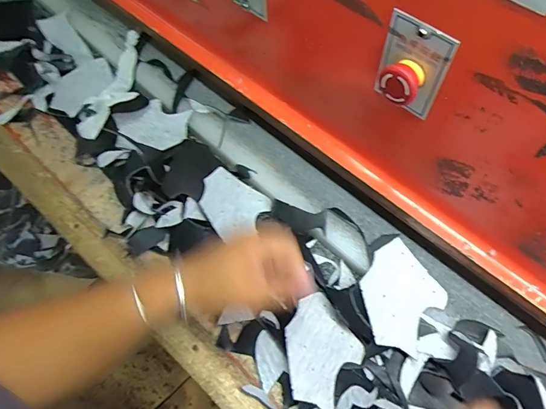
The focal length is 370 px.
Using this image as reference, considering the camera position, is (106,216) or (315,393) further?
(106,216)

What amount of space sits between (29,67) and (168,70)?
21.2 centimetres

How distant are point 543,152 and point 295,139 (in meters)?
0.317

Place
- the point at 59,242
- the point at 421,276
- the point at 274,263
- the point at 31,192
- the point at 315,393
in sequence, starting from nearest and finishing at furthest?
1. the point at 274,263
2. the point at 315,393
3. the point at 421,276
4. the point at 31,192
5. the point at 59,242

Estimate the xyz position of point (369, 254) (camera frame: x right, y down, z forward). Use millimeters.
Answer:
(128, 66, 483)

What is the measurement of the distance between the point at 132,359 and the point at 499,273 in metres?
1.155

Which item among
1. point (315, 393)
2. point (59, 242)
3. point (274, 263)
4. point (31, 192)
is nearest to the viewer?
point (274, 263)

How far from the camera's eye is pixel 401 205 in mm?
461

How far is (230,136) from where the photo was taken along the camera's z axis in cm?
57.1

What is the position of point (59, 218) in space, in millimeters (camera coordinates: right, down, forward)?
(-269, 18, 495)

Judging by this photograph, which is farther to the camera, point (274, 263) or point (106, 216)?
point (106, 216)

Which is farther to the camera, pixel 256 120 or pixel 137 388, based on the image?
pixel 137 388

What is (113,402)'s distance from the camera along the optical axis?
3.881ft

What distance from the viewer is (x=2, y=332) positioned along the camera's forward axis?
1.043 ft

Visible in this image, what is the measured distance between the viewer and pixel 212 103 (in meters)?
0.618

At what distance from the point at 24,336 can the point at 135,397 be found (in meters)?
1.040

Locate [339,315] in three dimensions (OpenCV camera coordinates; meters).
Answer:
(0.088, 0.145, 0.482)

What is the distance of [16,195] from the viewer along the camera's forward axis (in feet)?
3.184

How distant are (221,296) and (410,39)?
277 mm

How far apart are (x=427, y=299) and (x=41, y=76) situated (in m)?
0.665

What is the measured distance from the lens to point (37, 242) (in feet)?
3.711

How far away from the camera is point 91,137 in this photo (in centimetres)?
57.2

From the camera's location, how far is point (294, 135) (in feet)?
1.750
